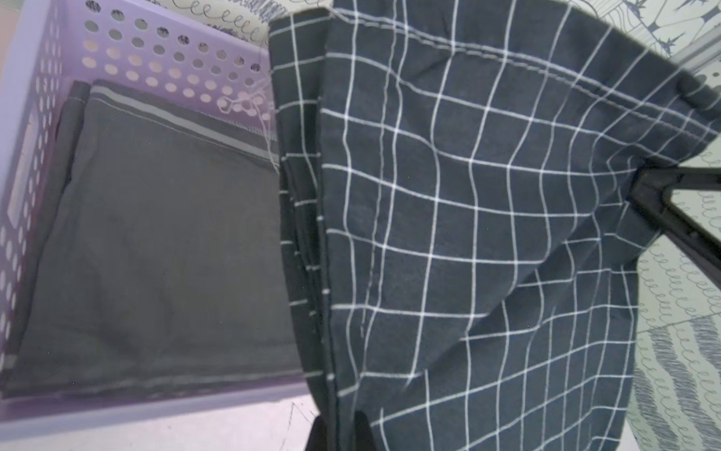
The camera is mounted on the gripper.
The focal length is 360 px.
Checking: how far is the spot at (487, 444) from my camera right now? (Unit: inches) 5.8 inches.
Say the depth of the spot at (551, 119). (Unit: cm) 15.4 centimetres.
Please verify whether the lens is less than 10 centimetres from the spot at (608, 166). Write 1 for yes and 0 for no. 0
